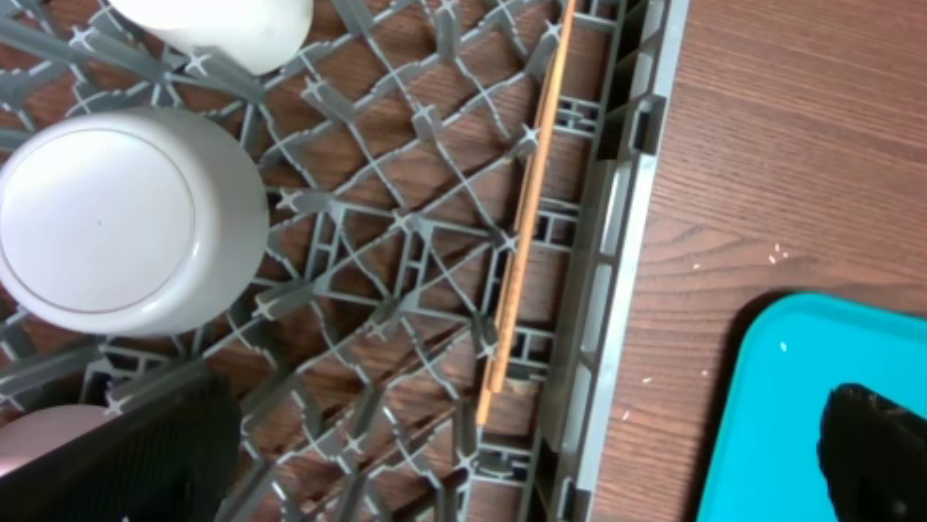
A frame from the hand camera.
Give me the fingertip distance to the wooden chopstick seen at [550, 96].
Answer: Close to 25.3cm.
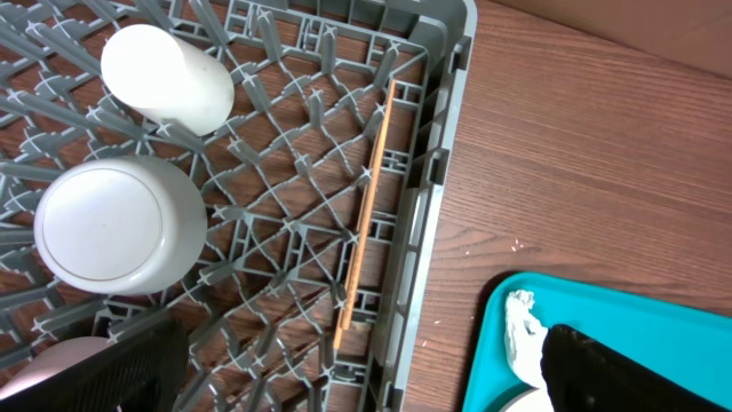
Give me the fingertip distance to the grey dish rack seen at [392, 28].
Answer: Close to 34.8cm.
